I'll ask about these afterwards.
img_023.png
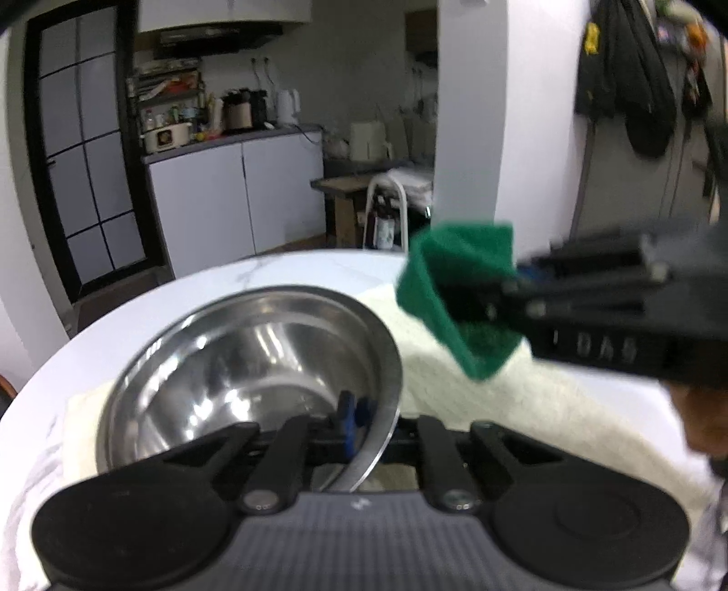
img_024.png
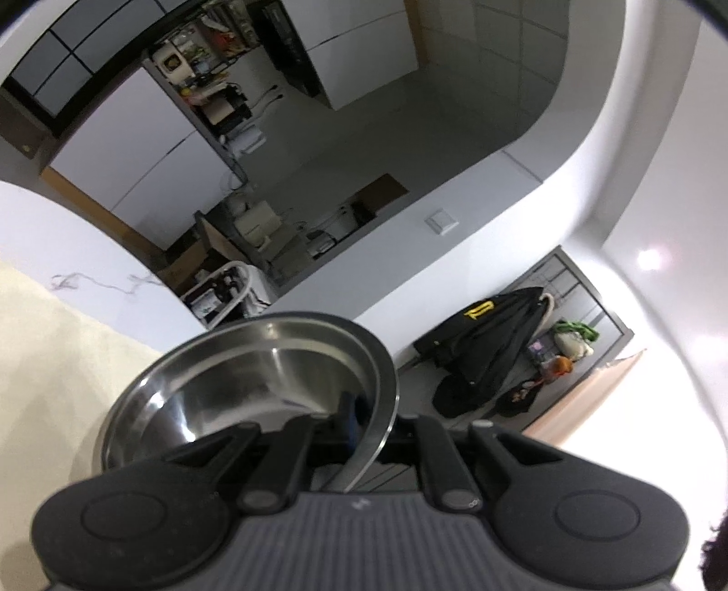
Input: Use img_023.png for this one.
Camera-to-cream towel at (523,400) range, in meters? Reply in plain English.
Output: Somewhere near 0.19 metres.
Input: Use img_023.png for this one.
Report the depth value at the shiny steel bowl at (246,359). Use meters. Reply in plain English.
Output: 0.19 metres from the camera.
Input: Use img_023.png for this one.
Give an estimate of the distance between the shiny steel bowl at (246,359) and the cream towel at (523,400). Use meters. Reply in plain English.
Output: It's about 0.17 metres.
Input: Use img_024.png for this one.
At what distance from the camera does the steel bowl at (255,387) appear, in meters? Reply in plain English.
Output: Approximately 0.18 metres.
